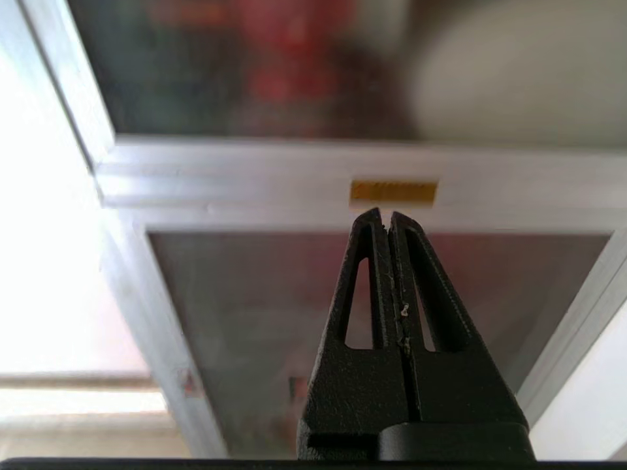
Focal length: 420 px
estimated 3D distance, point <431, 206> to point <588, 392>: 456 mm
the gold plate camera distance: 455 mm
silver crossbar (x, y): <257, 177>
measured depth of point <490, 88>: 380 mm
